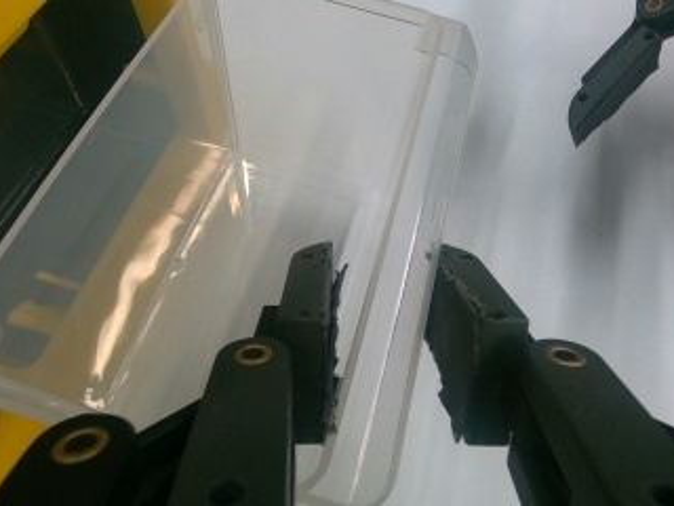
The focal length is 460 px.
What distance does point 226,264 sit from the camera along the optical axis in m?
0.198

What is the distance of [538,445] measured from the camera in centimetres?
6.6

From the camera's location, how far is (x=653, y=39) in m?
0.157

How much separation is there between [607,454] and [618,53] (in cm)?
16.0

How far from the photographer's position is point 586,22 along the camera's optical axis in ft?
0.949

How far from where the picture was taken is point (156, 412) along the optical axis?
172 millimetres

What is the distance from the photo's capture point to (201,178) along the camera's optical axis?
0.208 meters

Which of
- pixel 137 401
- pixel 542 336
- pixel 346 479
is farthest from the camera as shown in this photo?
pixel 542 336

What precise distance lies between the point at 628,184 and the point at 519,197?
6.1 cm

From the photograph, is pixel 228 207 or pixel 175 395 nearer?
pixel 175 395

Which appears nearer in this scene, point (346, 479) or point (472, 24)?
point (346, 479)

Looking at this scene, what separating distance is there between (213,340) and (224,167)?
8.1 centimetres

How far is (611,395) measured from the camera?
0.061 meters

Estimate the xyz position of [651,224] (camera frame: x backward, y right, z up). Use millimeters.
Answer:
(-223, 156, 14)

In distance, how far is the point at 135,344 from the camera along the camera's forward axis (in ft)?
0.589

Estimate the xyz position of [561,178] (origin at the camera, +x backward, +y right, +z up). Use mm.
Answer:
(-232, 115, 38)

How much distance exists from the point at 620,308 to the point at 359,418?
0.175m
